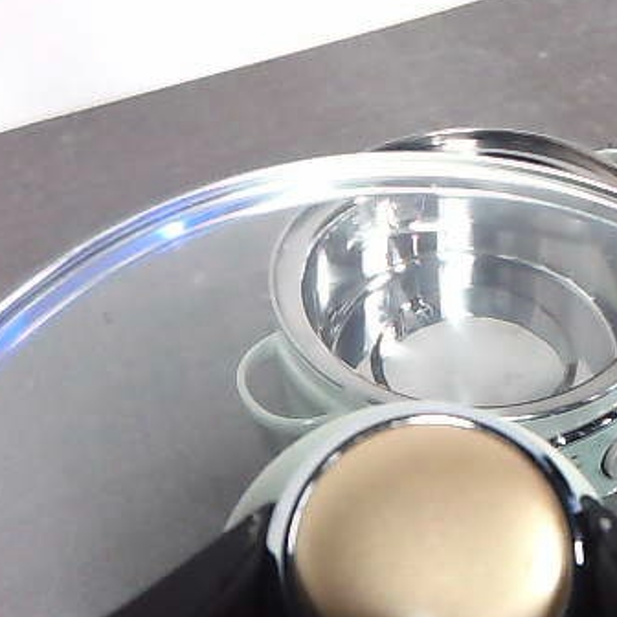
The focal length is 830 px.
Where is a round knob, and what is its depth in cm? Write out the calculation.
Location: (434, 553)
Edge pixels: (294, 561), (572, 561)
Span in pixels = 572 - 294 = 278 px
Physical span ≈ 3.6 cm
Depth = focal length · physical span / span in pixels = 830 · 3.6 / 278 = 10.7 cm
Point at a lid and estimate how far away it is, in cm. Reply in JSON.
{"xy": [81, 443], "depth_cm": 56.7}
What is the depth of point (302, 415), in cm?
44.5
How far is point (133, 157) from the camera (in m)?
0.775
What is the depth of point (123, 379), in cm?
60.1
